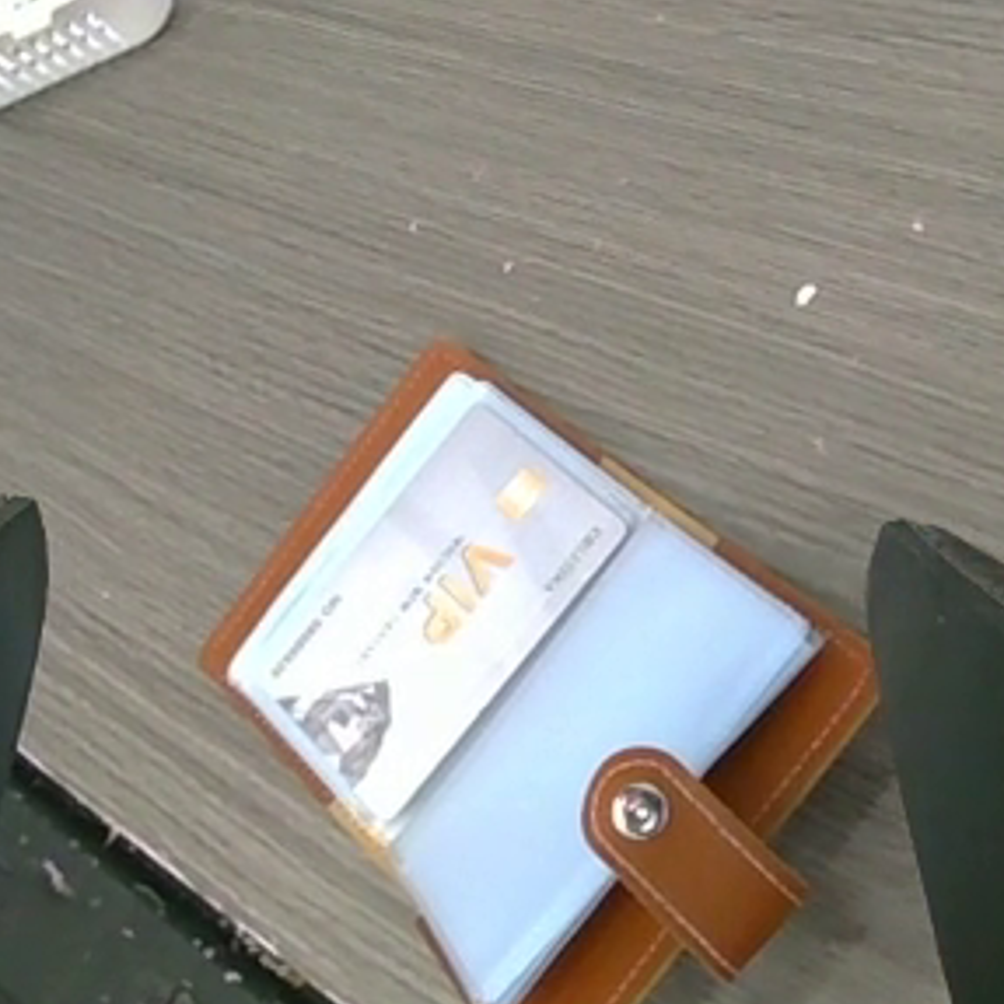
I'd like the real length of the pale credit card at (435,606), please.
89 mm, roughly.

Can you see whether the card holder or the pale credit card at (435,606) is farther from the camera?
The pale credit card, by depth.

